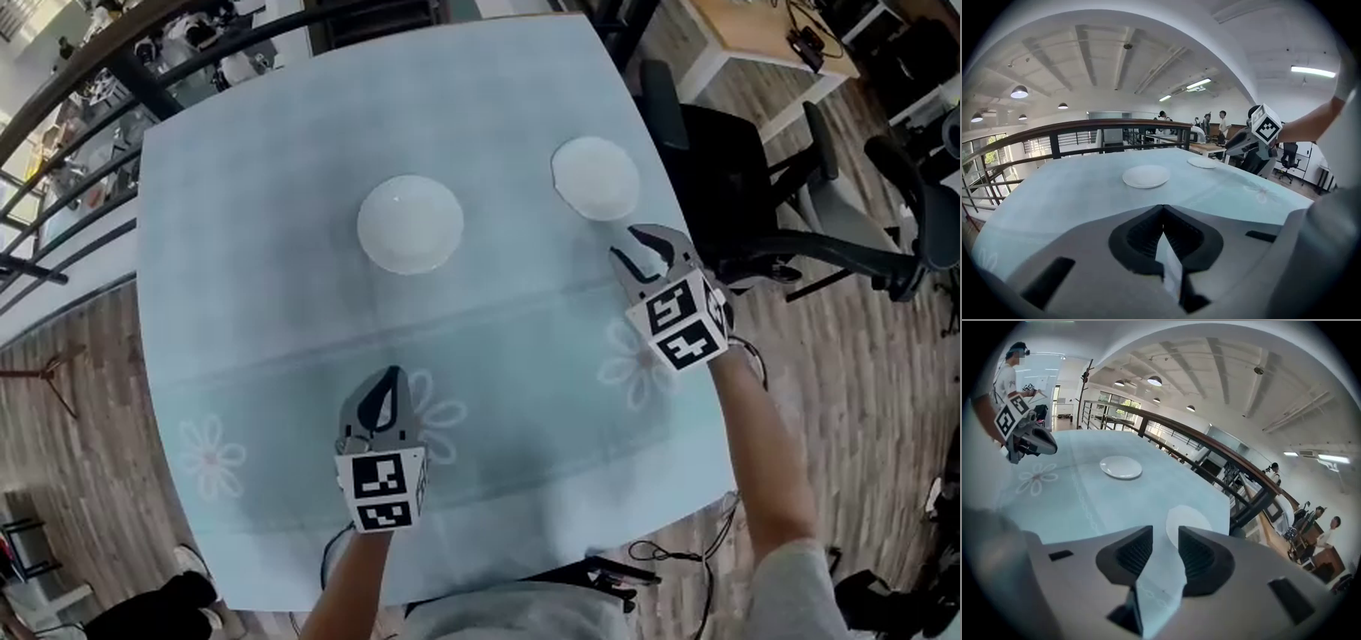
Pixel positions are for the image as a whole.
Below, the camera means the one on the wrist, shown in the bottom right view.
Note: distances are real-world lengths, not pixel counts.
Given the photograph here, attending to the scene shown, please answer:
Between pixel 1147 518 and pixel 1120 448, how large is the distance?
422mm

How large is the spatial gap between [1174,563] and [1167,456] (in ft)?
1.990

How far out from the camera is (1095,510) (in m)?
0.187

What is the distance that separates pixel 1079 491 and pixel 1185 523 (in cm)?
30.8

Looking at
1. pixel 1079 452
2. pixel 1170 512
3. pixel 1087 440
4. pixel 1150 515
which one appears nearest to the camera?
pixel 1150 515

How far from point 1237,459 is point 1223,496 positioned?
27.2cm

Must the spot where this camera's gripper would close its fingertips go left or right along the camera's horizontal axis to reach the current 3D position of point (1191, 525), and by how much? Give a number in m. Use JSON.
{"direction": "right", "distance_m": 0.088}

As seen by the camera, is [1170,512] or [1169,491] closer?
[1170,512]

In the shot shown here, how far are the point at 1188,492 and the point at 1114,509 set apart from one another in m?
0.295

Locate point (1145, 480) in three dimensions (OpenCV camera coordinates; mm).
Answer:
(-70, 5, 348)

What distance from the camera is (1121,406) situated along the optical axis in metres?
1.043

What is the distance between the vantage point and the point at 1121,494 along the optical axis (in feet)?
0.841

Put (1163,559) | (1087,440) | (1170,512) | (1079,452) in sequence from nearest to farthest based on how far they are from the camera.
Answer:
(1163,559), (1170,512), (1079,452), (1087,440)

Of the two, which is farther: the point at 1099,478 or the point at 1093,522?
the point at 1099,478

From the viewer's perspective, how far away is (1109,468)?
31.6 cm

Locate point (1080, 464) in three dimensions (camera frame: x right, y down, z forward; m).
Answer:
(-0.298, -0.053, 0.271)

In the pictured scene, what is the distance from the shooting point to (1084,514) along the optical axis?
0.167 meters

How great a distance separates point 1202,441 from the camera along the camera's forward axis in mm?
639

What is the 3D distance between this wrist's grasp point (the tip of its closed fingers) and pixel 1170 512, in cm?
17.3

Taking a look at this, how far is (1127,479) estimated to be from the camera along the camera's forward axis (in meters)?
0.314

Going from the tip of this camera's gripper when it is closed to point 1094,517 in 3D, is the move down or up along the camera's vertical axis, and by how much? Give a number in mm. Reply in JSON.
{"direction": "down", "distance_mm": 31}

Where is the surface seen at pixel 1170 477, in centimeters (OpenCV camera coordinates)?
(2.9, -0.8, 43.8)

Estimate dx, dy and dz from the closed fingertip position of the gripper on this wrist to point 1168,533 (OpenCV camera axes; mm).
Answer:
(18, 82, 109)

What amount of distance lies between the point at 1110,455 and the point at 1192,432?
0.583 metres

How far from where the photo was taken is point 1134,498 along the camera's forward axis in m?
0.263

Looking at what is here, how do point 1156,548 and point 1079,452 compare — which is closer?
point 1156,548

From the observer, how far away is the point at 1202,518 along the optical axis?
0.294 metres
